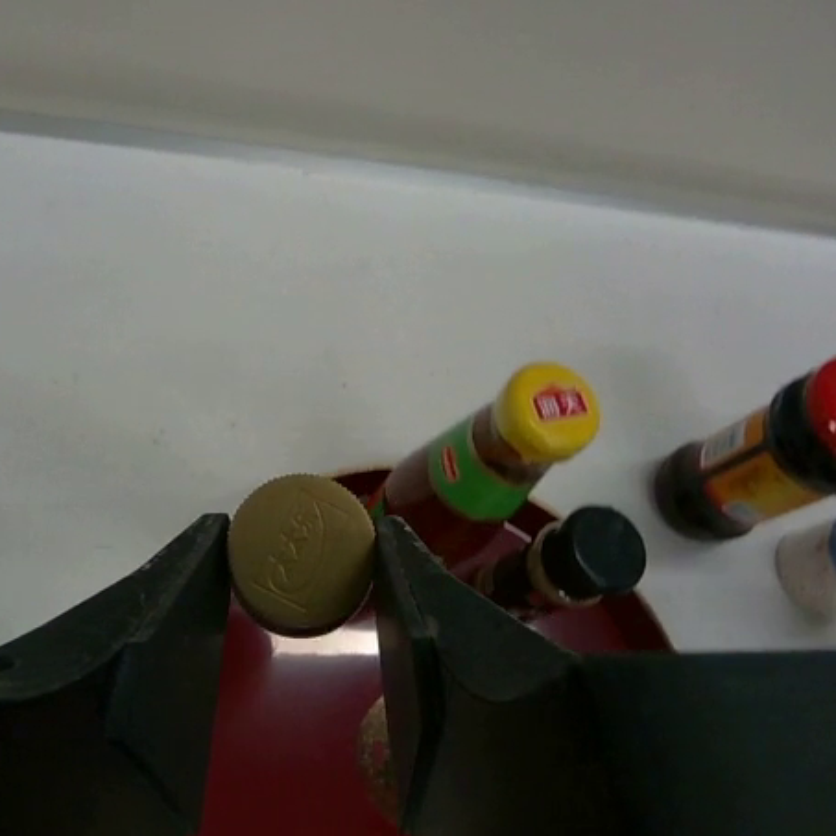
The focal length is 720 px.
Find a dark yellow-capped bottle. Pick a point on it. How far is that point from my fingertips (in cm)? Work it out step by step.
Where the fingertips would meet: at (301, 533), depth ≈ 14.9 cm
Dark yellow-capped bottle: at (301, 550), depth ≈ 12.9 cm
Forward = object depth − fingertip depth = 12.9 − 14.9 = -2.0 cm
Right of the fingertips ≈ 0.1 cm
Down from the fingertips ≈ 0.1 cm
Straight-line distance = √(forward² + right² + down²) = √((-2.0)² + 0.1² + 0.1²) = 2.0 cm
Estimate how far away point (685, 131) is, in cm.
51.9
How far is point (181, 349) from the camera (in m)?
0.427
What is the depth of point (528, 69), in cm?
46.5
